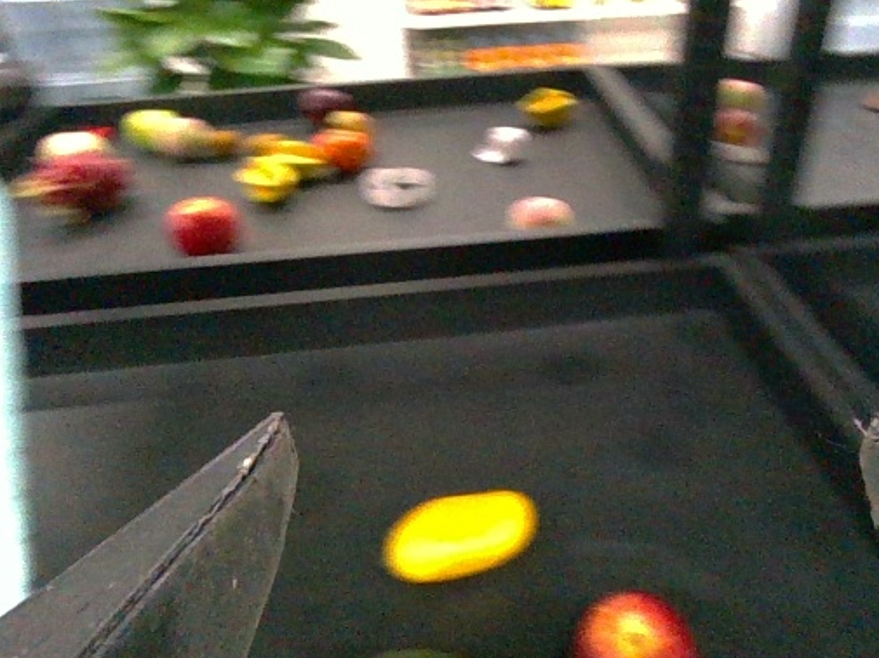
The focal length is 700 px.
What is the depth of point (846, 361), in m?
0.681
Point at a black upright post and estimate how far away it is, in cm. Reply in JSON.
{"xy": [716, 58], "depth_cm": 73.0}
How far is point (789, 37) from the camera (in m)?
0.766
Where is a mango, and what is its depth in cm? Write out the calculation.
Position in the image: (460, 533)
Edge pixels: (454, 495), (466, 574)
Size in the image = sqrt((466 - 454)^2 + (574 - 495)^2) = 80 px
Physical size ≈ 6.4 cm
Distance = focal length * physical size / size in the image = 700 * 6.4 / 80 = 56.0 cm
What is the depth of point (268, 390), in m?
0.753
